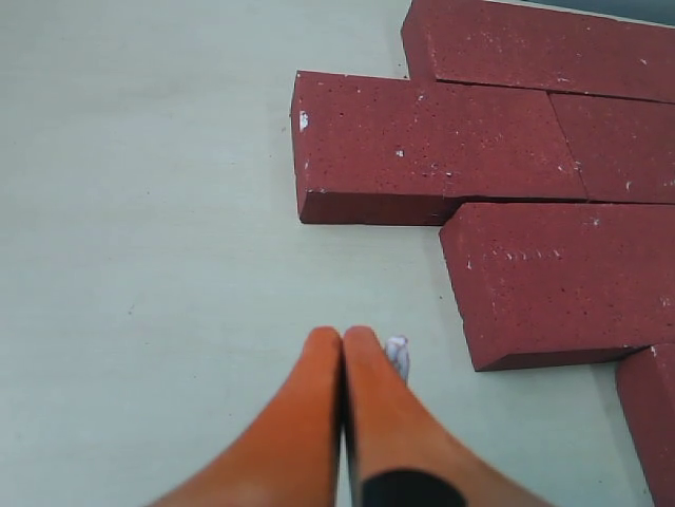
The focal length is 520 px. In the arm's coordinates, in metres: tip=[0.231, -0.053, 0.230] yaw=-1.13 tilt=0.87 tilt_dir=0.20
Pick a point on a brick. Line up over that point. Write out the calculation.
Brick: at (561, 284)
Spot straight below the gripper: (232, 452)
Offset right in the image ≈ 0.224 m
Offset up in the image ≈ 0.114 m
Image right, in the arm's axes = (cos(yaw), sin(yaw)) = (cos(-1.13), sin(-1.13)) = (0.427, -0.904)
Image up, in the arm's axes = (-sin(yaw), cos(yaw)) = (0.904, 0.427)
Move = offset right × image right + offset up × image up = 0.224 × (0.427, -0.904) + 0.114 × (0.904, 0.427) = (0.199, -0.154) m
Target = tip + move = (0.231, -0.053) + (0.199, -0.154) = (0.430, -0.207) m
Length of the move = √(0.199² + (-0.154)²) = 0.252 m
Lined up already (within 0.02 m)? 0.252 ≥ 0.02, so no
